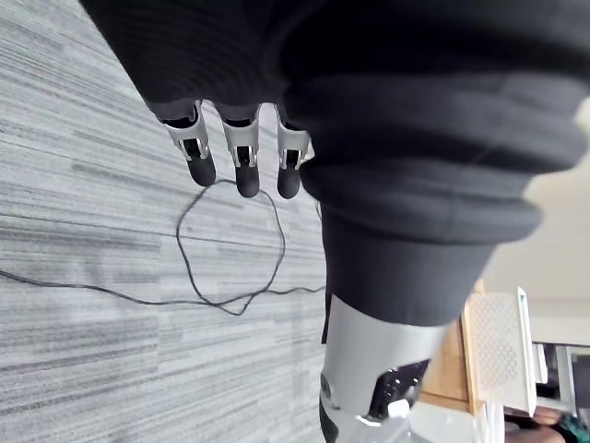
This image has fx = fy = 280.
Q: Point (262, 248) is how far from the camera?
A: 34.3 inches.
Q: Find the distance between point (233, 47) and the camera.
A: 2.4 inches.
Q: With point (407, 371) as zero, what's the depth of point (180, 326)?
A: 22.6 inches.
Q: What's the distance from my viewpoint to point (148, 349)?
A: 23.4 inches.
Q: Point (211, 397) to point (262, 248), how far?
A: 16.2 inches.
